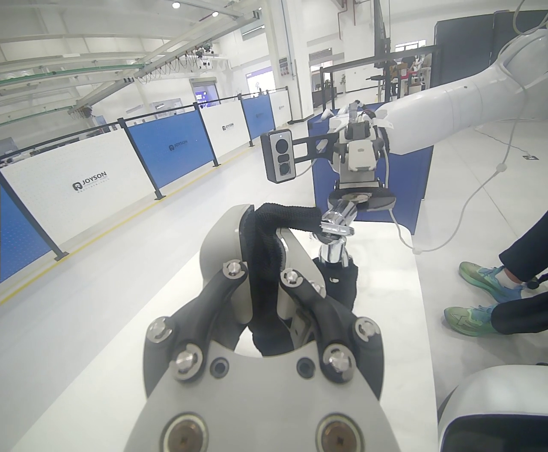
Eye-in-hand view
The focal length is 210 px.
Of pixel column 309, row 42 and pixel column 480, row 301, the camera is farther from pixel column 309, row 42.
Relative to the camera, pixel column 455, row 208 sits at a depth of 5.0 ft.
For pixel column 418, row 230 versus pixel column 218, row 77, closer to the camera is pixel column 418, row 230.
